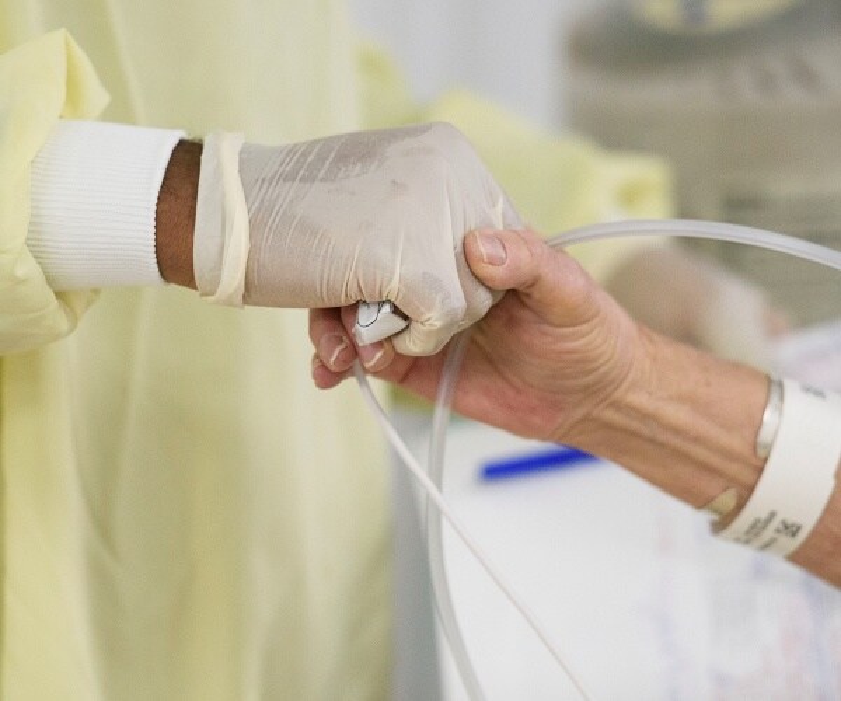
Looking at the white latex glove @ (363, 227) and the spot at pixel (524, 453), the camera sits closer to the white latex glove @ (363, 227).
From the camera, the blue pen @ (534, 463) is more distant than the spot at pixel (182, 219) by 0.332 m.
Checking the white knit cuff @ (98, 203) against the spot at pixel (480, 352), the one with less depth is the white knit cuff @ (98, 203).
The spot at pixel (547, 181) has a depth from the camera of 1.219 m.
